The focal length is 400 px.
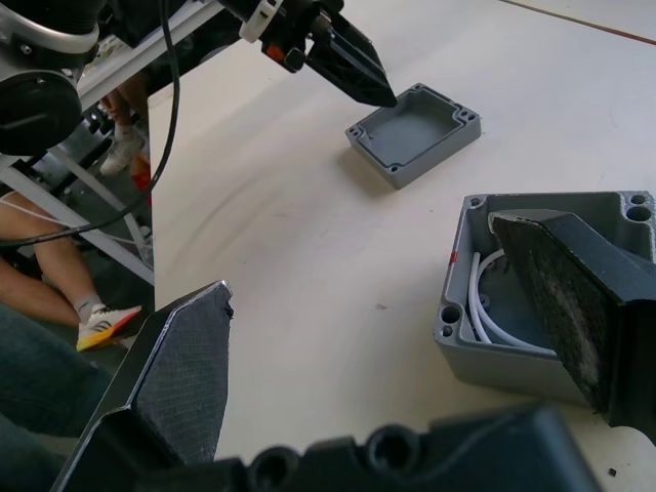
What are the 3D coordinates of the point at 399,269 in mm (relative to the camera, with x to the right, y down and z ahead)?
(43, 16, 245)

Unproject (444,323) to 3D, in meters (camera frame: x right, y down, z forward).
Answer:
(0.047, 0.033, 0.162)

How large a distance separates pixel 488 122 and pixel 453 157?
39mm

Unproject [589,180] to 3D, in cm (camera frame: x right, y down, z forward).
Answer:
(14.9, -3.5, 22.6)

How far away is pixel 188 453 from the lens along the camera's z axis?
7.1 cm

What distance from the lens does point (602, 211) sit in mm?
169

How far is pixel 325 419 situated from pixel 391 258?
10.4cm

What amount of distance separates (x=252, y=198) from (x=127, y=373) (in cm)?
30.2

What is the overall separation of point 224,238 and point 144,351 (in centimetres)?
27.6

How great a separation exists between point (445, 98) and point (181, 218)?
0.854ft

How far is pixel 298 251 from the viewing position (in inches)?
11.59

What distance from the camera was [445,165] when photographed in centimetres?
28.0

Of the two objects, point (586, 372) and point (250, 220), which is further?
point (250, 220)

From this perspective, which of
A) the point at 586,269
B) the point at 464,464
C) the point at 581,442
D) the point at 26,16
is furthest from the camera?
the point at 26,16

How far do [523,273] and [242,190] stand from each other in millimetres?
316

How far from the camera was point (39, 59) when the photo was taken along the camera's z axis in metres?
0.262

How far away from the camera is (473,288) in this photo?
0.600 feet

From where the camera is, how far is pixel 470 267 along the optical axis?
19.2 centimetres

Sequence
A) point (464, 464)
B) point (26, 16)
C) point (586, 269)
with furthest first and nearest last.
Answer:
point (26, 16) → point (586, 269) → point (464, 464)

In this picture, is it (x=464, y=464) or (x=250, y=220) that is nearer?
(x=464, y=464)

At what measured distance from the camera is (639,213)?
0.516 ft

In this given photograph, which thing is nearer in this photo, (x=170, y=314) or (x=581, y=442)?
(x=170, y=314)

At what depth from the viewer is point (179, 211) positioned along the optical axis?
39.7 cm
